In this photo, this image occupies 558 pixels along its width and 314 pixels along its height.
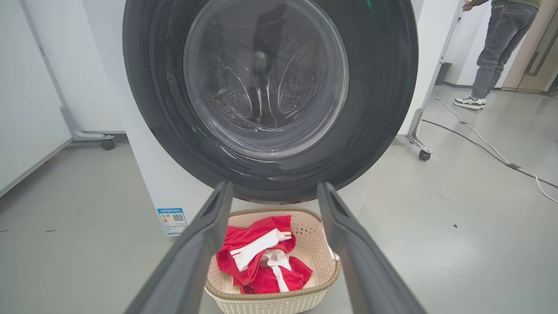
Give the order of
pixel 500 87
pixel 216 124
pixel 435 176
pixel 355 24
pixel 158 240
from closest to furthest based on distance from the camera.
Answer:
pixel 355 24, pixel 216 124, pixel 158 240, pixel 435 176, pixel 500 87

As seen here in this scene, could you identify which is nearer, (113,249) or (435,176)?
(113,249)

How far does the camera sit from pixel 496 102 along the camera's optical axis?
2.110 m

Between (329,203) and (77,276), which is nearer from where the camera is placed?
(329,203)

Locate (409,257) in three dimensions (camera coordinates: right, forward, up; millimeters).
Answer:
(358, 585, -282)

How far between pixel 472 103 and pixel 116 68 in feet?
8.929

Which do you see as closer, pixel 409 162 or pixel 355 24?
pixel 355 24

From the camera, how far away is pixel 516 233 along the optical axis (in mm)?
664

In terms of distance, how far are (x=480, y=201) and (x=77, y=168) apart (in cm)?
167.7

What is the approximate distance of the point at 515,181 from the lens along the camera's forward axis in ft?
3.009

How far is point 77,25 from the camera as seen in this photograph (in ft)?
2.718

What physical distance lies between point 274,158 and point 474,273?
61.5 centimetres

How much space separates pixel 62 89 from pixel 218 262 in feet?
3.802

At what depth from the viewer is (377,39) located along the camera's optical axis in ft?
0.948

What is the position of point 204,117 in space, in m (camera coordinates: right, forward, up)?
(-0.153, 0.437, 0.075)

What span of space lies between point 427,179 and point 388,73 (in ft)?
2.663

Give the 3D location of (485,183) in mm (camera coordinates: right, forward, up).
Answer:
(887, 898, -123)

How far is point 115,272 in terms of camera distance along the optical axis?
528 millimetres

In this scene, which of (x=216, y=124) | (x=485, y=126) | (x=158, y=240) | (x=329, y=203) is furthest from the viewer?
(x=485, y=126)

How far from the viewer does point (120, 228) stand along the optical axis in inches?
25.45

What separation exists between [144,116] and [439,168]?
1.167 m

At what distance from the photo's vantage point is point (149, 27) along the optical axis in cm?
32.4

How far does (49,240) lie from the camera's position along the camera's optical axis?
59.5cm
